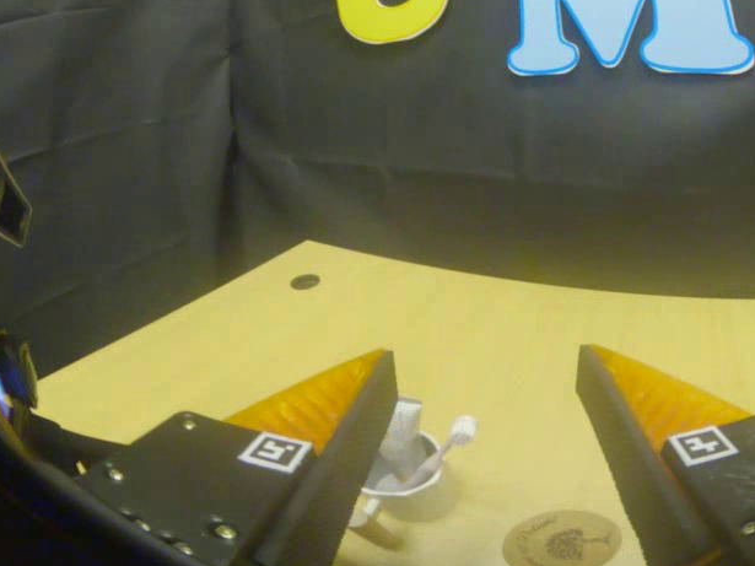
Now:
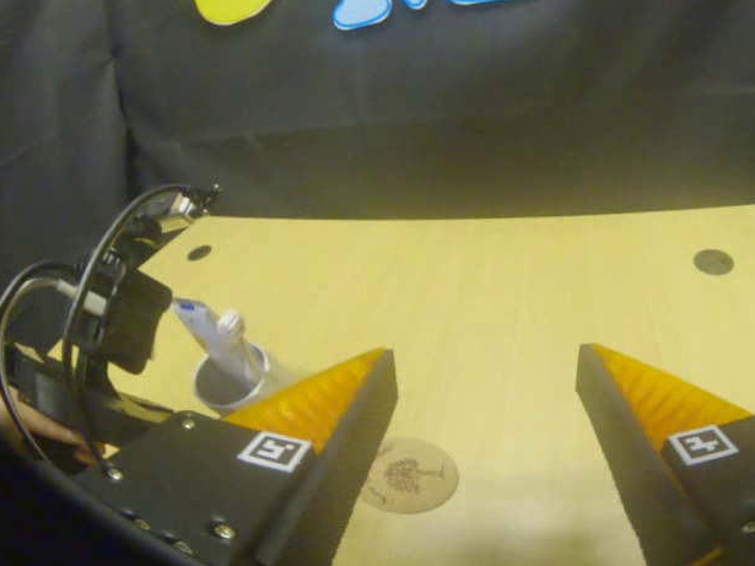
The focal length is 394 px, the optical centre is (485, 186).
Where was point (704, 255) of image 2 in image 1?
out of view
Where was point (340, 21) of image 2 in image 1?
[515, 64]
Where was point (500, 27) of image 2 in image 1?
[694, 100]
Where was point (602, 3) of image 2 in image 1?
out of view
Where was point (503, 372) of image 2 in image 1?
hidden
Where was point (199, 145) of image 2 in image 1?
[316, 166]
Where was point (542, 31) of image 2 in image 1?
[736, 112]
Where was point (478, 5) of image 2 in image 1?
[676, 75]
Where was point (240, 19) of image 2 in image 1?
[390, 40]
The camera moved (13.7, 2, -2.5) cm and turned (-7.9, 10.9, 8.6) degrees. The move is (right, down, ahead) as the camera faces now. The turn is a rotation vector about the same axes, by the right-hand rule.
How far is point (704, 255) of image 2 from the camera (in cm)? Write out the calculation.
In image 1: out of view, so can't triangulate
Estimated depth ≈ 45.8 cm
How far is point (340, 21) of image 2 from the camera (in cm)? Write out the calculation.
In image 1: (515, 64)
Lens distortion: too large to triangulate
Estimated depth ≈ 55.1 cm
